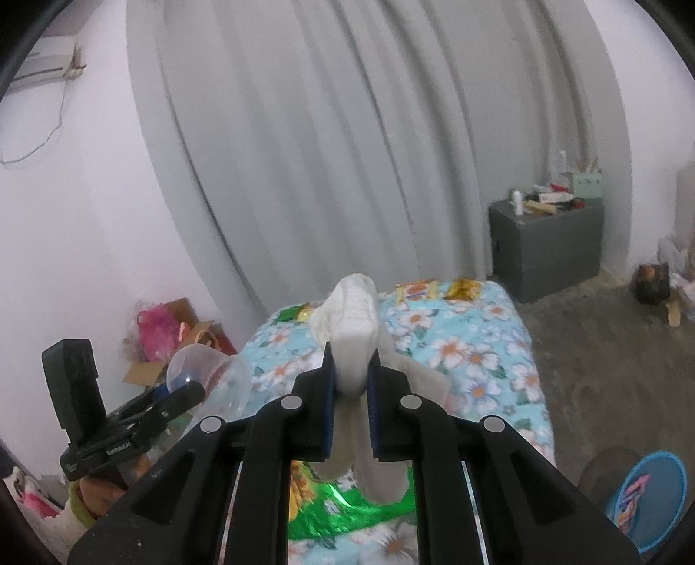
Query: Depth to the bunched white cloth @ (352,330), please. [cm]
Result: approximately 10.3 cm
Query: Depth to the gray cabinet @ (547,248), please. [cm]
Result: approximately 87.8 cm
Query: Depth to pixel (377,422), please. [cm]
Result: approximately 7.2 cm
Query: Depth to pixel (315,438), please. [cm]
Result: approximately 6.6 cm
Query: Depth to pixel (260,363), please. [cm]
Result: approximately 46.0 cm
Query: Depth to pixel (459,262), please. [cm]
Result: approximately 121.6 cm
